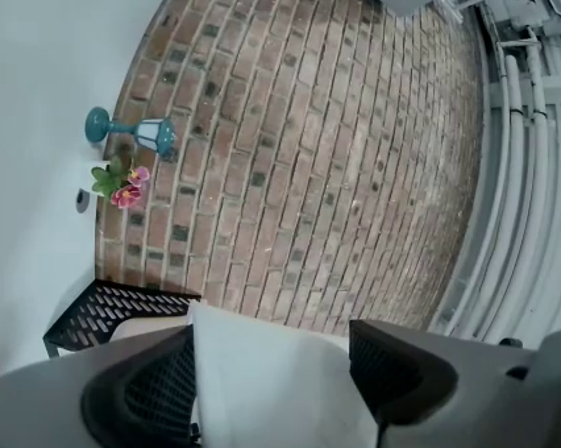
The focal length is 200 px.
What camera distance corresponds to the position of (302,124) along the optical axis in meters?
0.530

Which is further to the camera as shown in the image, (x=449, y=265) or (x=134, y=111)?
(x=449, y=265)

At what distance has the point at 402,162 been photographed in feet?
2.270

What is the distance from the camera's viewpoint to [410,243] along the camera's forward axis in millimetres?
804

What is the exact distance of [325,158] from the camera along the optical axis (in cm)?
57.8

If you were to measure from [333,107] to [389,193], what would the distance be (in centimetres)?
37.0

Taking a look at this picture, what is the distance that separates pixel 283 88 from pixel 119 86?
0.423m

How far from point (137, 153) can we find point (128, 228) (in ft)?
0.623

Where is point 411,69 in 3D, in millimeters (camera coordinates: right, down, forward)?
(556, -652, 630)

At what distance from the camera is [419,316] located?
40.02 inches

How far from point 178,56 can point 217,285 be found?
0.631 meters

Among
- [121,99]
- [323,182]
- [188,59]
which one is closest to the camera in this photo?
[121,99]

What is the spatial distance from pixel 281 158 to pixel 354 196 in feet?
0.934

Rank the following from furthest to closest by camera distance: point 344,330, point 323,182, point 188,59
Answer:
point 344,330, point 323,182, point 188,59

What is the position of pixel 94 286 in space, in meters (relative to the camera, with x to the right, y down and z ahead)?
(-0.485, 0.163, 0.388)

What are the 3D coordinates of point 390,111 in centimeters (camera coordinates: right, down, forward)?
(40.6, -41.4, 62.8)

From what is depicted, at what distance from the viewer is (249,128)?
48.5 cm

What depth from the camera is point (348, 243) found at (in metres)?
0.673

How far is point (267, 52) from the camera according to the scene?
17.80 inches

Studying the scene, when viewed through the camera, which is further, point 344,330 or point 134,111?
point 344,330

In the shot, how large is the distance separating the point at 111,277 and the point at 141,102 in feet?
1.526

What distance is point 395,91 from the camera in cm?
62.1

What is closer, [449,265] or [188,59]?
[188,59]
